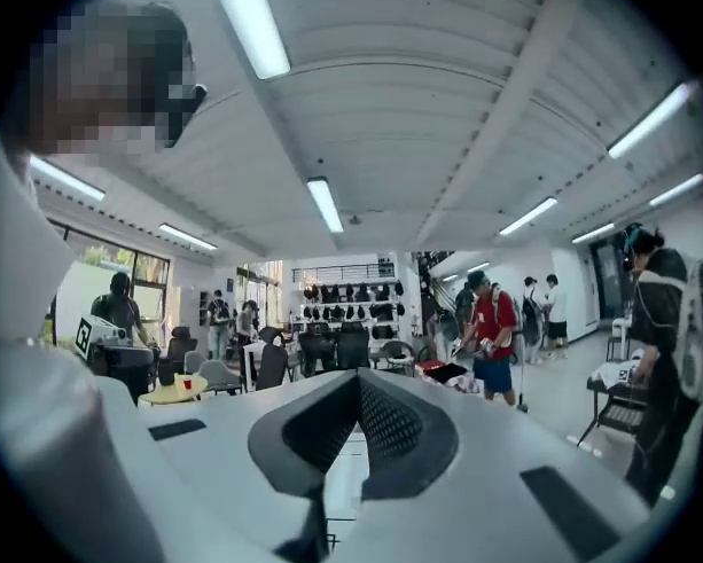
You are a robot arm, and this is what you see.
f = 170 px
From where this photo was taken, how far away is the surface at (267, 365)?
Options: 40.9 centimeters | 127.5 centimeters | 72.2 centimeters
127.5 centimeters
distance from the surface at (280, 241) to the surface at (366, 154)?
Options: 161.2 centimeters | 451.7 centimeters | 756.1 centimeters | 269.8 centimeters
269.8 centimeters
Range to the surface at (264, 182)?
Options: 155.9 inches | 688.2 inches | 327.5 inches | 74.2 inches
74.2 inches
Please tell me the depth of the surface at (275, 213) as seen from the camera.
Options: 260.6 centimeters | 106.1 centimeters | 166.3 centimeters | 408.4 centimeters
260.6 centimeters
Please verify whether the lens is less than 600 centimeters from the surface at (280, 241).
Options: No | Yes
Yes
